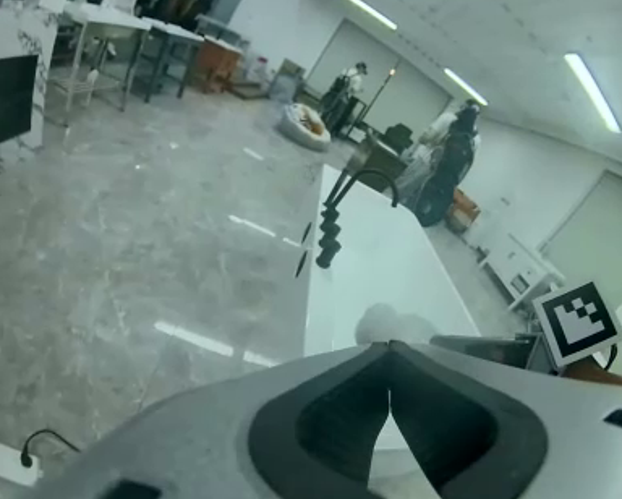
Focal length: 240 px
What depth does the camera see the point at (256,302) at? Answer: 125 cm.
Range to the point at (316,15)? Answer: 425 cm.
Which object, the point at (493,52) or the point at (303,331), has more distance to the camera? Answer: The point at (493,52).
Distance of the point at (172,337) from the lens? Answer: 94 cm.
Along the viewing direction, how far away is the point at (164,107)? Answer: 235 cm.
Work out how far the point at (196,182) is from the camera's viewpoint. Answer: 173 cm.
